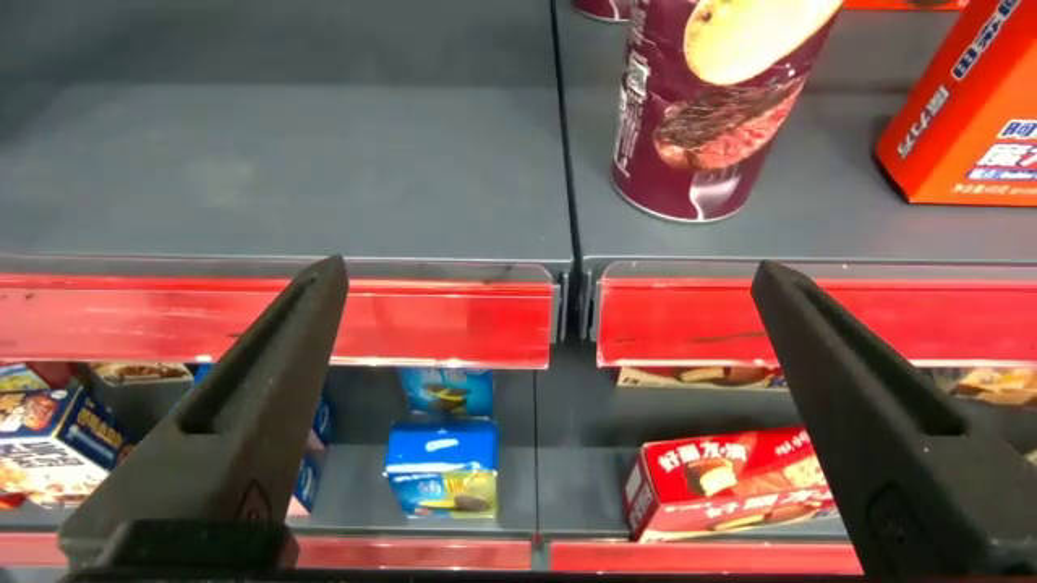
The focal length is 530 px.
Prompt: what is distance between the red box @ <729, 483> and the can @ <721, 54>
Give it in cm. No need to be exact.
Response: ~37 centimeters

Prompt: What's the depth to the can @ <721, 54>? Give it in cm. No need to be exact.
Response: ~17 centimeters

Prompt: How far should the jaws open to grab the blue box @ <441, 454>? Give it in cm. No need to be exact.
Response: ~9 centimeters

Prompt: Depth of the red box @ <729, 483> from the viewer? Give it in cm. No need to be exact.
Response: ~44 centimeters

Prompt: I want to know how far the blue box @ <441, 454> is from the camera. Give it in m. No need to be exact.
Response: ~0.43 meters

